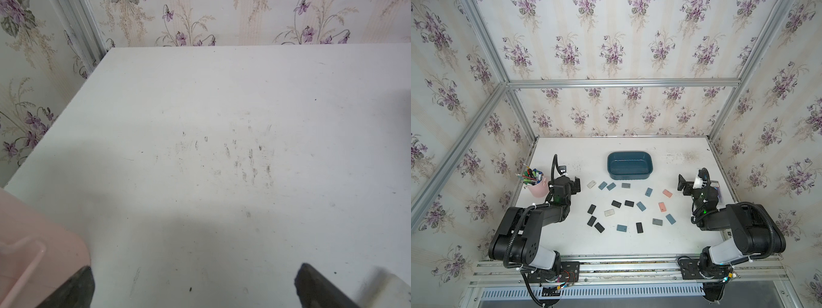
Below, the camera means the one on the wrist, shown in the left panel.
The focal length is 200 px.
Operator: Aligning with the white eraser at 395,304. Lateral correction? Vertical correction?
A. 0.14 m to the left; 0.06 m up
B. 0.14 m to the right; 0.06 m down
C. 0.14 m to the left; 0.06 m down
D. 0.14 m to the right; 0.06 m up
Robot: B
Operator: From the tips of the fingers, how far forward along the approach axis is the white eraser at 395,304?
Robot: 0.02 m
